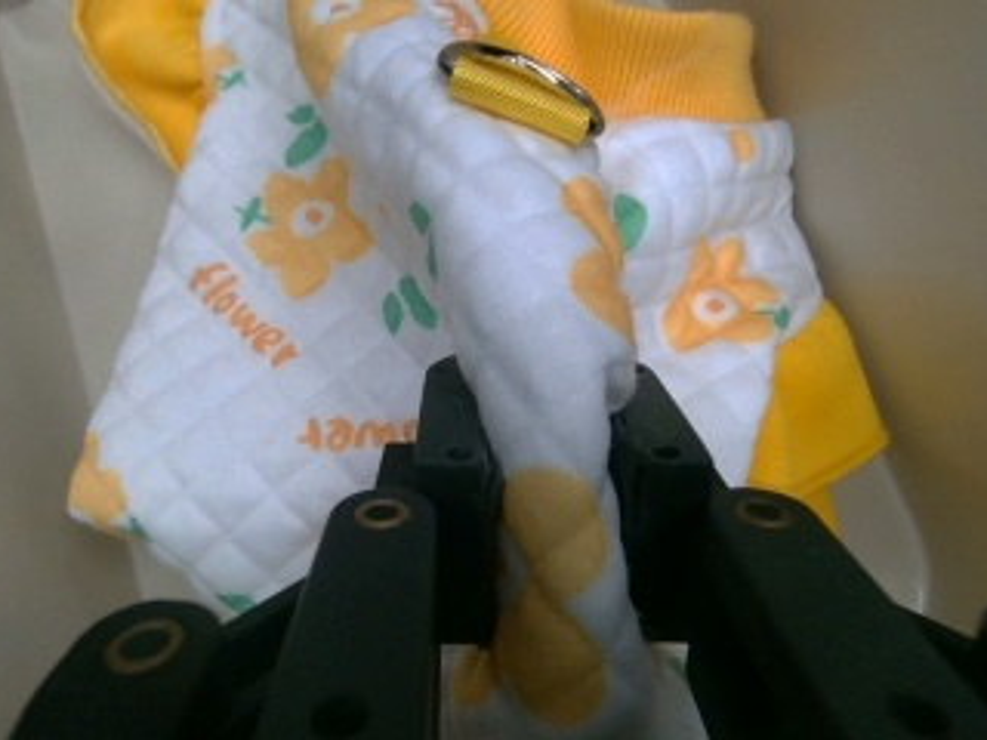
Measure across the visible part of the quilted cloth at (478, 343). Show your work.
Actual span ≈ 12.5 cm
Opposite edges: (159, 253), (759, 423)
Span in the image = √((759 − 159)² + (423 − 253)²) = 624 px
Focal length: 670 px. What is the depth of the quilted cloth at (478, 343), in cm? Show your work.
Distance = focal length × actual span ÷ span in the image = 670 × 12.5 ÷ 624 = 13.4 cm
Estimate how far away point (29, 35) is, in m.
0.178
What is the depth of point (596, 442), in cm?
7.8
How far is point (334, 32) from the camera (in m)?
0.093
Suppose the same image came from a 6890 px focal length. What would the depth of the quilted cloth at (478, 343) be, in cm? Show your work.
Distance = focal length × actual span ÷ span in the image = 6890 × 12.5 ÷ 624 = 138.0 cm
